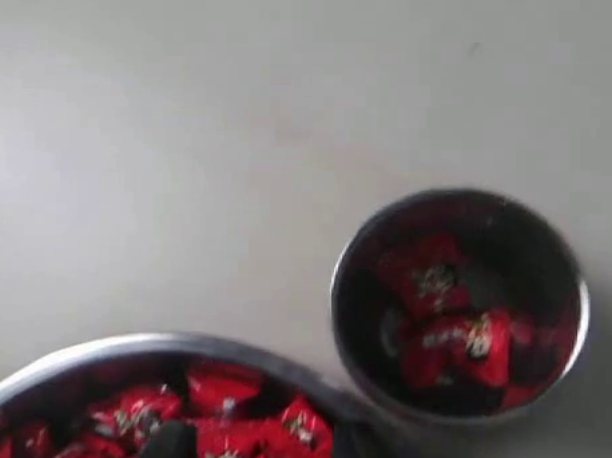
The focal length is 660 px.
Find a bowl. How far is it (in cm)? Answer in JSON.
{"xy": [515, 270], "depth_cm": 20.3}
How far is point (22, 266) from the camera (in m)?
0.292
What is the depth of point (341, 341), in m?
0.179
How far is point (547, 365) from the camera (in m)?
0.180
